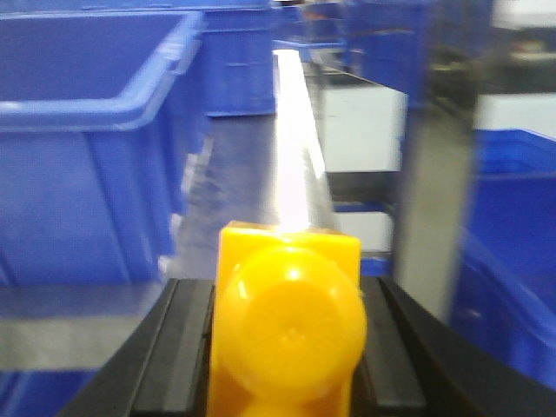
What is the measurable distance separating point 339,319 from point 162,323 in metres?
0.038

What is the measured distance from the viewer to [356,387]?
0.291ft

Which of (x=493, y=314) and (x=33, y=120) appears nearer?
(x=33, y=120)

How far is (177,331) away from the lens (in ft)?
0.296

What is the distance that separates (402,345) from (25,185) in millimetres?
304

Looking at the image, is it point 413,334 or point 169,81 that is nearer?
point 413,334

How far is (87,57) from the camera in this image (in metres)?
0.580

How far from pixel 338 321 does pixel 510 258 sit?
813 millimetres

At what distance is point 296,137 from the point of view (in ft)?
1.969

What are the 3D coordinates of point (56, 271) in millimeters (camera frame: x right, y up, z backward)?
(-180, -62, -351)

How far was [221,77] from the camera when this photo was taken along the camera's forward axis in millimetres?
652

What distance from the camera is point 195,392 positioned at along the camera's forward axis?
7.6 cm

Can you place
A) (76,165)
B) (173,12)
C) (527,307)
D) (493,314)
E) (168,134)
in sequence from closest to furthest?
(76,165) → (168,134) → (527,307) → (493,314) → (173,12)

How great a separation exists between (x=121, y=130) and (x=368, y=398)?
243 millimetres

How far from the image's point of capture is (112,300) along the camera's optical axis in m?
0.338

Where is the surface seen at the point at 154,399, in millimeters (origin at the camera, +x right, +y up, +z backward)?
(-21, -34, -72)

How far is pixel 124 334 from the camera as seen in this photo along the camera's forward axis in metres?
0.320

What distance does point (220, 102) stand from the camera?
672 mm

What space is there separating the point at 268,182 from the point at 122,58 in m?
0.269

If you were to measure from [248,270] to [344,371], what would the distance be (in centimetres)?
2.6

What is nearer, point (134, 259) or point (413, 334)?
point (413, 334)

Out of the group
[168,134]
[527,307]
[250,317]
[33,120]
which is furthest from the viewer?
[527,307]

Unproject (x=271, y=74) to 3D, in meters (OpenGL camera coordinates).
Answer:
(-0.010, 0.184, -0.654)
